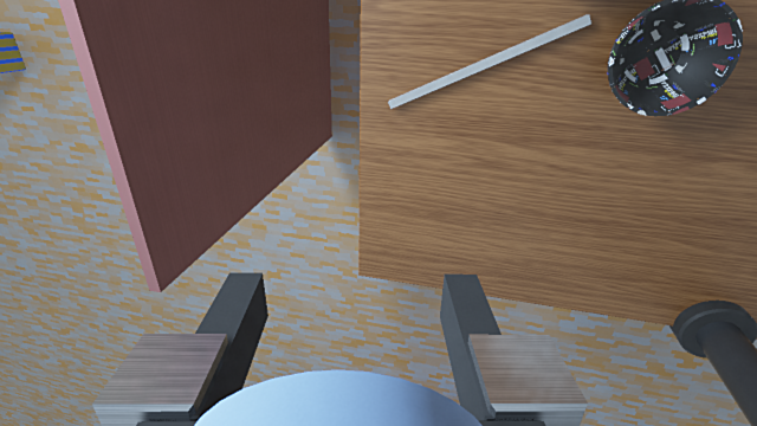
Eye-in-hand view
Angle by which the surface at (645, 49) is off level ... 0 deg
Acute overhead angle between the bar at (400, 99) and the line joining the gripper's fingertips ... 26 deg
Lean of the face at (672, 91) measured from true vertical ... 32 deg
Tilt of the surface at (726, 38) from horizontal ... 73 deg
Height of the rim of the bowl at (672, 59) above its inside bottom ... 4.7cm
